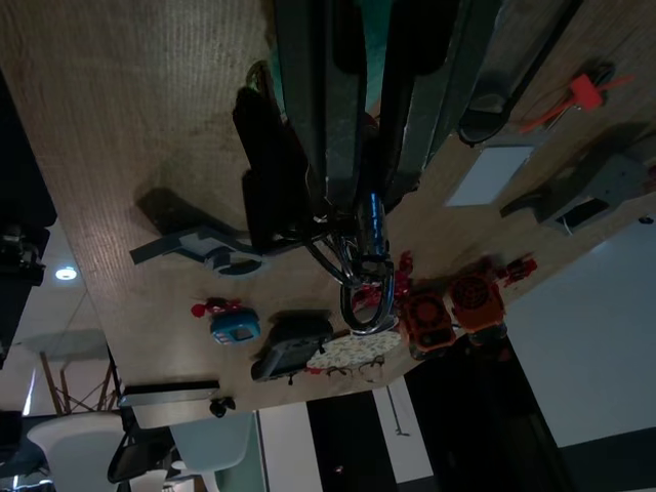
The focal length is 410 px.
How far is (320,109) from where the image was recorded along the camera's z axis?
0.071 metres

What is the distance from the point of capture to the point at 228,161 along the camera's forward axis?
0.926 feet

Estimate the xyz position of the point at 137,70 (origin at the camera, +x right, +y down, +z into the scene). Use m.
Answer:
(-0.097, -0.093, 0.207)

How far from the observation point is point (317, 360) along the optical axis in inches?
29.38

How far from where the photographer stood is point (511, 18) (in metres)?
0.232

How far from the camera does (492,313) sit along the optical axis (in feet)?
1.810

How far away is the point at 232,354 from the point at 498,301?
40.8 centimetres

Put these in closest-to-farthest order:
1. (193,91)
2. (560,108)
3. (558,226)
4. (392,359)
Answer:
(193,91), (560,108), (558,226), (392,359)

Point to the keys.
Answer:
(365, 277)

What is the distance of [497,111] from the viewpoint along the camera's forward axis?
288 millimetres

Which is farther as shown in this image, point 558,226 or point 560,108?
point 558,226

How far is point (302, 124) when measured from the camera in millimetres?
74

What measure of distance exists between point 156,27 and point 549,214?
1.275 ft

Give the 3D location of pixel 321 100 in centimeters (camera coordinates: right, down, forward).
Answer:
(-0.1, -2.6, 6.9)

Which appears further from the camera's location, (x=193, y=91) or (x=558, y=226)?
(x=558, y=226)

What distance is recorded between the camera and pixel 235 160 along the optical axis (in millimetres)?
283

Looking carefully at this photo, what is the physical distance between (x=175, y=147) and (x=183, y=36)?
8.0cm

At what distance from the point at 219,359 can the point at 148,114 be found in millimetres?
502
